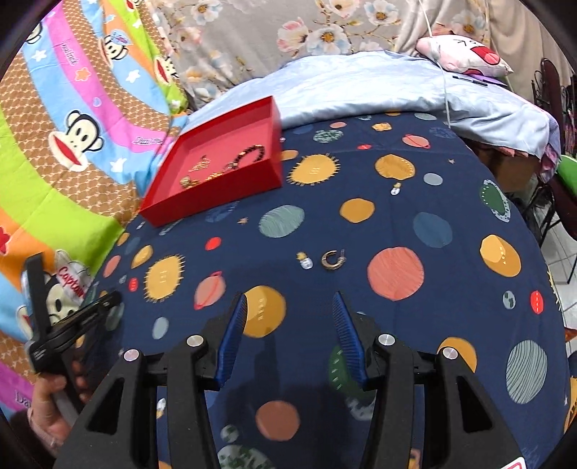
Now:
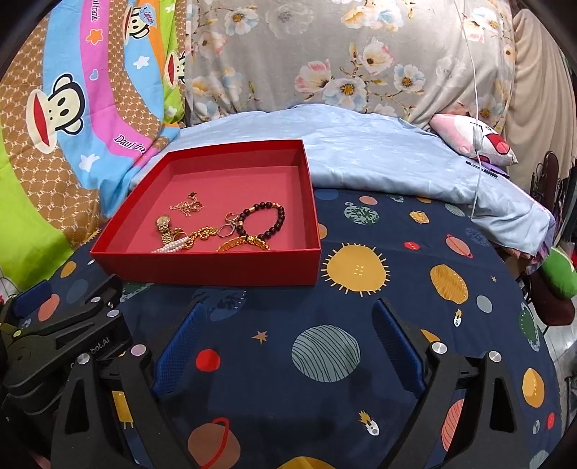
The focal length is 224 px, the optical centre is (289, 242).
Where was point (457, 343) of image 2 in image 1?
[393, 206]
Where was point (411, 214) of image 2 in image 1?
[374, 126]
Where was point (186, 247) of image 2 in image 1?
hidden
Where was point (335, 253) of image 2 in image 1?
[299, 164]
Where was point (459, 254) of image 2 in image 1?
[413, 147]
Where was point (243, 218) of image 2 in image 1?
[237, 160]
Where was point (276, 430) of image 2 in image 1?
[245, 270]
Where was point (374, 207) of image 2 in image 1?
[341, 129]
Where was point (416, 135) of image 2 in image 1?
[404, 63]
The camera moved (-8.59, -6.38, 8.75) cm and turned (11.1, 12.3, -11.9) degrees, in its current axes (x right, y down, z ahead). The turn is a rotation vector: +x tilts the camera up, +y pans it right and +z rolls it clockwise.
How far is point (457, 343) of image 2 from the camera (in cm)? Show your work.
Match in image 1: (393, 206)
Lens distortion: too large to triangulate
Depth by eye ≈ 13.6 cm
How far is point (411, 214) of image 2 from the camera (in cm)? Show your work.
Match in image 1: (374, 126)
Lens distortion: too large to triangulate
Depth by eye ≈ 31.1 cm
